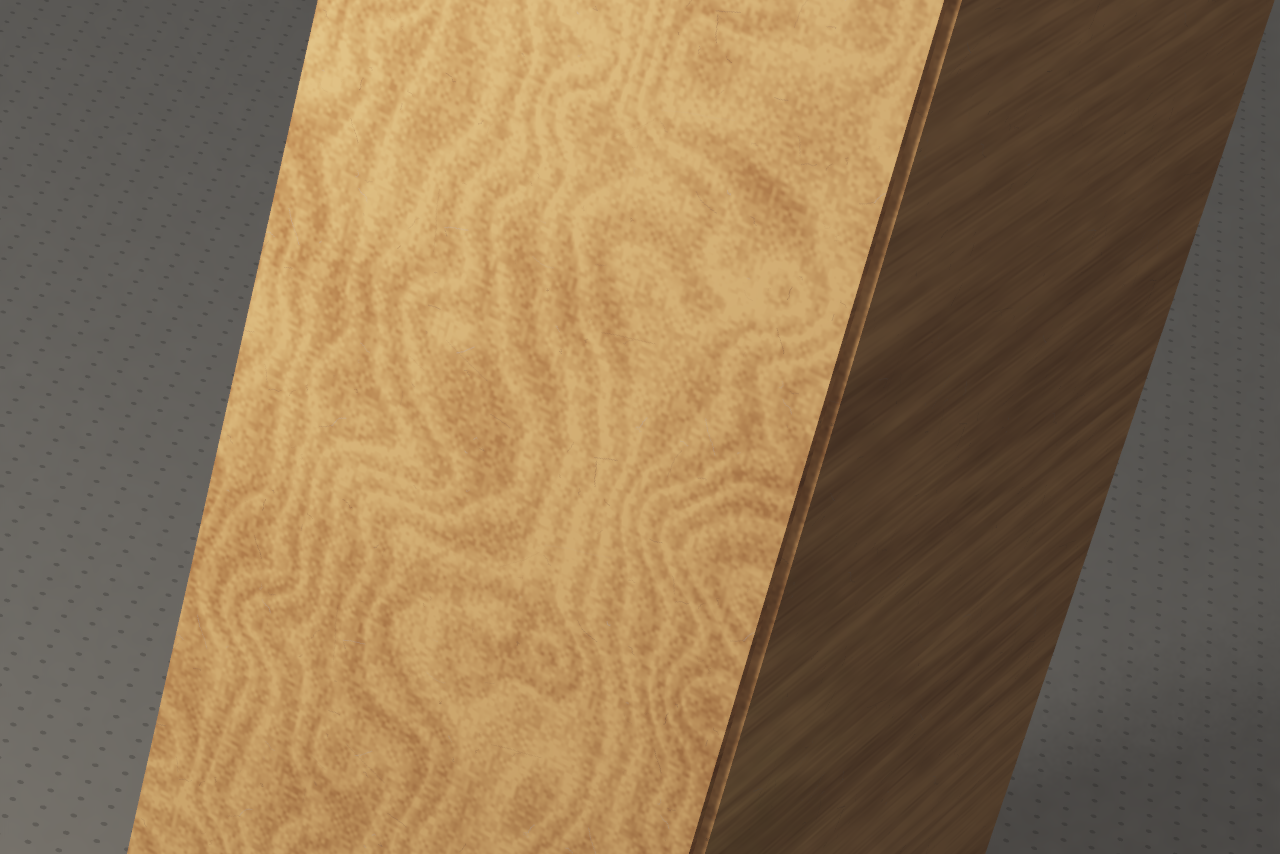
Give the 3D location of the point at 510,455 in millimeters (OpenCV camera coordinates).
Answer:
(-37, 8, 1297)

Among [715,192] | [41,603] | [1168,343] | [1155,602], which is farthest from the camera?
[1168,343]

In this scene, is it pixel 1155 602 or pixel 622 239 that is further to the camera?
pixel 1155 602

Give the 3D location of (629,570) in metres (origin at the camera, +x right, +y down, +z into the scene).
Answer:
(-0.003, 0.041, 1.290)

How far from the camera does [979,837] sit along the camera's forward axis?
159.1 centimetres

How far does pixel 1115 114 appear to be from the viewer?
4.415ft

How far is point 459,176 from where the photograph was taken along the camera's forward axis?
50.14 inches

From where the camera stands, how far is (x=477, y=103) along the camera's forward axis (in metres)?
1.26

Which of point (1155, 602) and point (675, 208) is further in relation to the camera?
point (1155, 602)

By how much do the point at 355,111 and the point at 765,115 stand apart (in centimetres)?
13.4

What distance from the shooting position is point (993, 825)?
63.05 inches

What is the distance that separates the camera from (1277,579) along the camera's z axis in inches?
83.16

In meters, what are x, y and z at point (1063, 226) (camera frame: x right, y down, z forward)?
(0.127, -0.060, 1.350)

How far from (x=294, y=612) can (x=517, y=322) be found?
134mm

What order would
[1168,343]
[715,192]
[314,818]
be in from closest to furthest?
[715,192] < [314,818] < [1168,343]

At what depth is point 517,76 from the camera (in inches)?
49.31

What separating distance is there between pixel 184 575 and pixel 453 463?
23.66 inches

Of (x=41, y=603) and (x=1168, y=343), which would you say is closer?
(x=41, y=603)

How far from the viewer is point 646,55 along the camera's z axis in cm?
122.9

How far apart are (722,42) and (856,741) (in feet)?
0.91

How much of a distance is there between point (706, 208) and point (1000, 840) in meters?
0.68

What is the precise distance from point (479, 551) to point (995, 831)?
0.60 metres

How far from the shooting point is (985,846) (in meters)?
1.60
